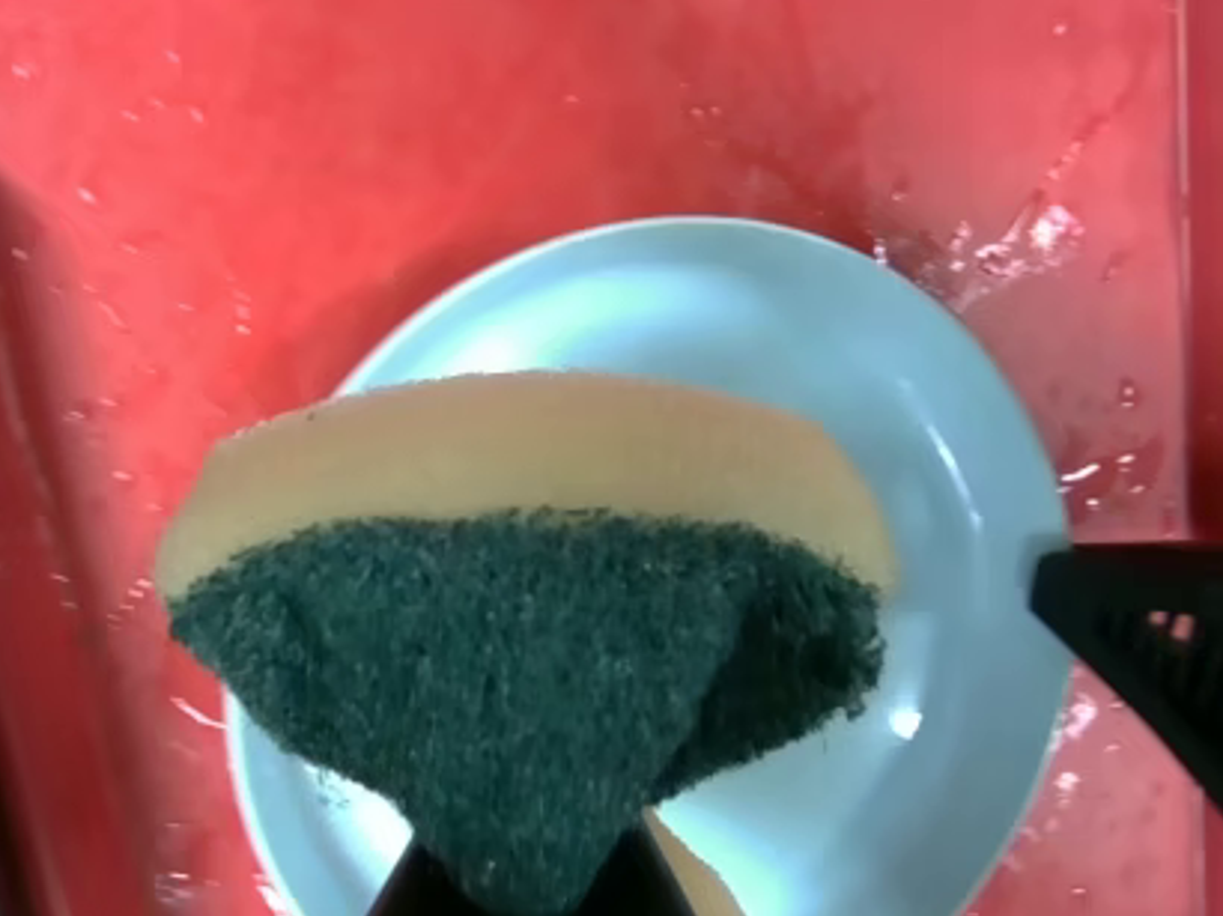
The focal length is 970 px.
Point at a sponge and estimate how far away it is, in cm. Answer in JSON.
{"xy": [508, 601], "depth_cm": 6.7}
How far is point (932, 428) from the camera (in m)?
0.217
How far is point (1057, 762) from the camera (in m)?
0.253
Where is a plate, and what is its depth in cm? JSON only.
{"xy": [851, 833], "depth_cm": 23.6}
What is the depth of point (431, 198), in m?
0.194
